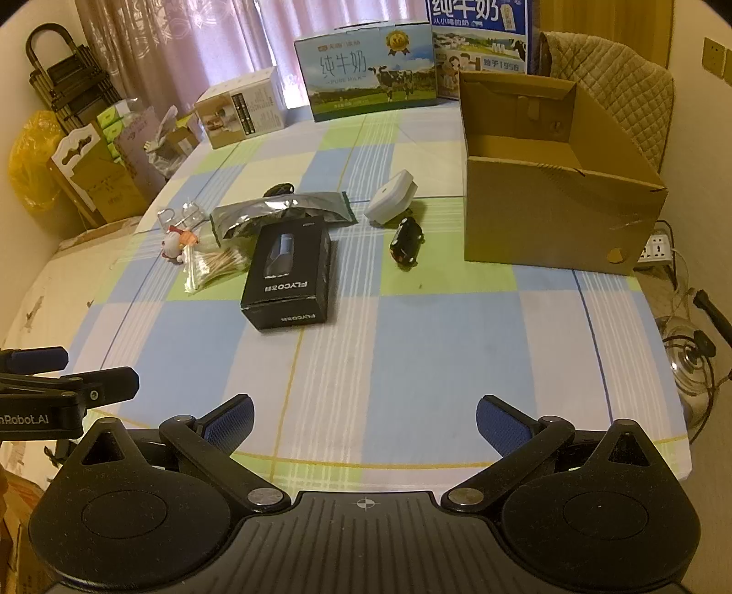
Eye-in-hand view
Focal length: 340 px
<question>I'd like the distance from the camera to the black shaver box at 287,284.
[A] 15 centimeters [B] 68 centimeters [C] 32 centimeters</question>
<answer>C</answer>
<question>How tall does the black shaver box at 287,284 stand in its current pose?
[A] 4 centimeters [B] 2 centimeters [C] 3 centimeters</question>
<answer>A</answer>
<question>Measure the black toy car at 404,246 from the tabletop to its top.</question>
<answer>3 centimeters</answer>
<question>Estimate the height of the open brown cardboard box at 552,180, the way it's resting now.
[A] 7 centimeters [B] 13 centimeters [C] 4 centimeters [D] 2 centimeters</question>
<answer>B</answer>
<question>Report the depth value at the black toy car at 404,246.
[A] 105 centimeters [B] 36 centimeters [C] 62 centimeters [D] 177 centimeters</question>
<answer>B</answer>
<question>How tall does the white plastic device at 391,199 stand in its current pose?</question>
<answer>5 centimeters</answer>
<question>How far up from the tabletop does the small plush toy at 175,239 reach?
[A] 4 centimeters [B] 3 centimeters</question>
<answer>A</answer>
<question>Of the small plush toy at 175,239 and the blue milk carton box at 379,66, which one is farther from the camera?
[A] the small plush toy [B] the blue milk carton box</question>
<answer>B</answer>
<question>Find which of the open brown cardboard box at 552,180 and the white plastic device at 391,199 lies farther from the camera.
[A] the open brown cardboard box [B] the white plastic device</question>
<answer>B</answer>
